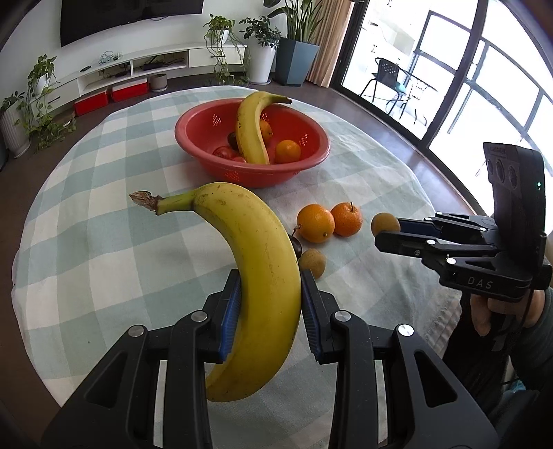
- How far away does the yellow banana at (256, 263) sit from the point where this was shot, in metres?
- 0.107 m
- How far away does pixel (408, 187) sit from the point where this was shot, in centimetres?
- 33.0 cm
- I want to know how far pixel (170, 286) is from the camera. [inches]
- 6.7 in
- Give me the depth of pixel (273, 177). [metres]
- 0.221 m
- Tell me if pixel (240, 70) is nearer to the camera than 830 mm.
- no
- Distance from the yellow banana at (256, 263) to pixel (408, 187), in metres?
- 0.354 m
